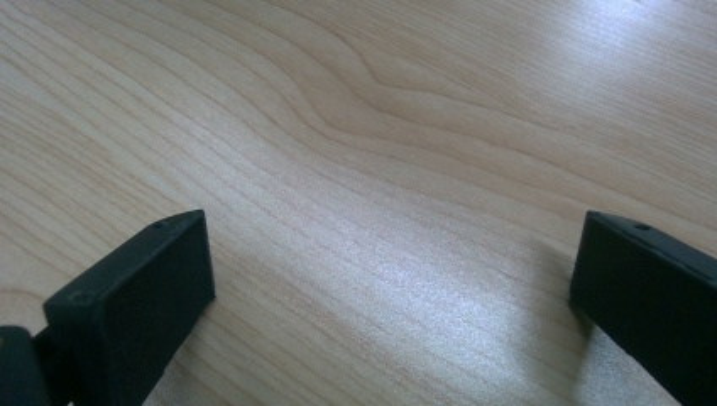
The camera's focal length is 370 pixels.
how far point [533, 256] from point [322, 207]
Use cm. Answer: 6.3
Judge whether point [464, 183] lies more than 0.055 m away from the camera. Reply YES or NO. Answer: YES.
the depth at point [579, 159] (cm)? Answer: 11.8
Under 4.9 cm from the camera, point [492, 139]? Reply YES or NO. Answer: NO.
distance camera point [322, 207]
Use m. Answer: 0.111
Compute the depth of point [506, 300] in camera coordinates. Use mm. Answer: 100
